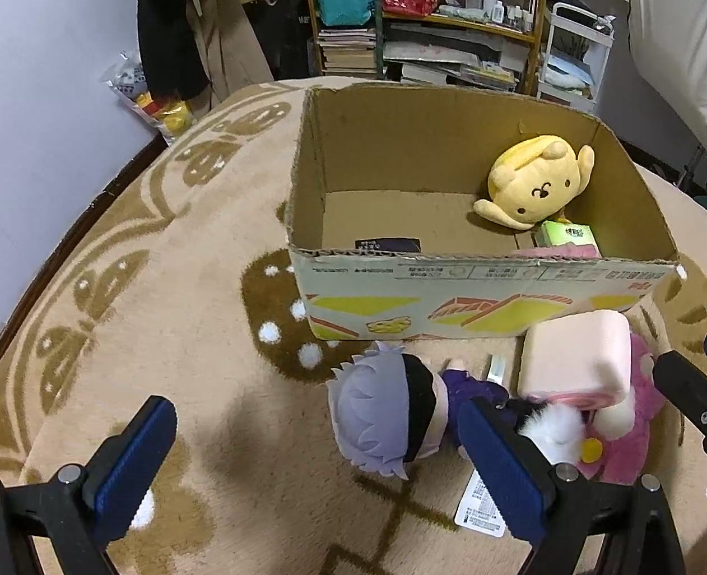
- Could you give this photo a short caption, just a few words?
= Robot gripper above scattered plush toys
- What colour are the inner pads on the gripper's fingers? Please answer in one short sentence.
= The pads are dark blue.
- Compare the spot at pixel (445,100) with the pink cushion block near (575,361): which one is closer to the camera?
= pink cushion block near (575,361)
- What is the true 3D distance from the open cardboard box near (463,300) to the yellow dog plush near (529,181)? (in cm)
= 12.8
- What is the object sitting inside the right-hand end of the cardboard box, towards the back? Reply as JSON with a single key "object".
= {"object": "yellow plush toy"}
